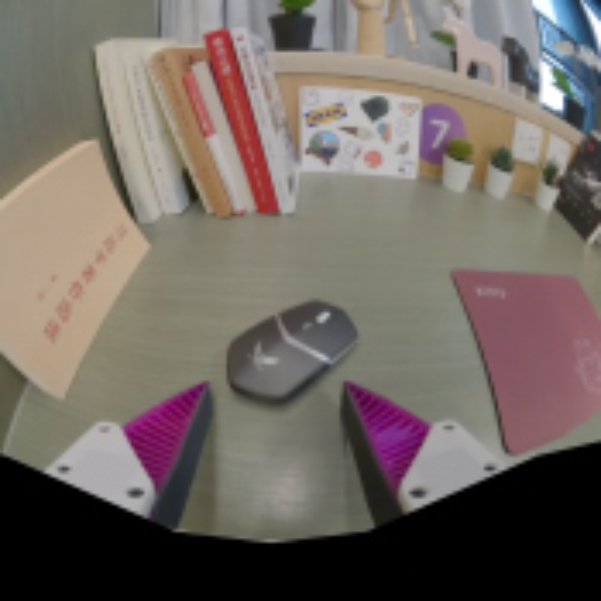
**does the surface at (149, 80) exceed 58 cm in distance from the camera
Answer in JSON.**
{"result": false}

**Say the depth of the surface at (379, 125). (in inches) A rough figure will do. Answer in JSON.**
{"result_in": 17}

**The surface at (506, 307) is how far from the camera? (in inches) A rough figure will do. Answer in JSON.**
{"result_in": 10}

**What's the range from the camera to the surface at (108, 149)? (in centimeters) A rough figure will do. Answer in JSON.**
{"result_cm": 29}

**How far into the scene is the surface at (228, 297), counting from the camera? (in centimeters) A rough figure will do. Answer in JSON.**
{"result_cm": 28}

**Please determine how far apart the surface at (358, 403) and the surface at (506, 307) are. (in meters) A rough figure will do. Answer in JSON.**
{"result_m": 0.23}

